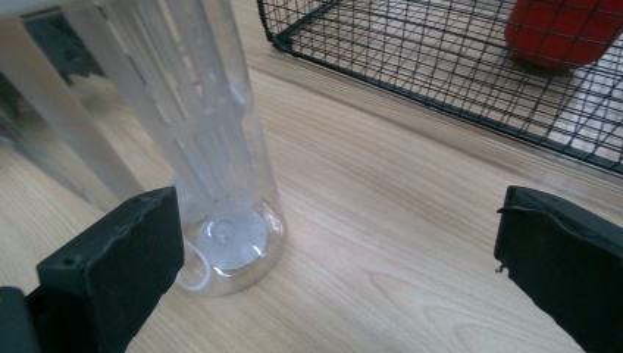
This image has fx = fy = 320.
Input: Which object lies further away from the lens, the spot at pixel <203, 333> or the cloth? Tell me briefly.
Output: I can't tell, because I don't see any cloth.
Input: More than 10 cm between the camera and the red cup? Reply YES or NO.
Output: YES
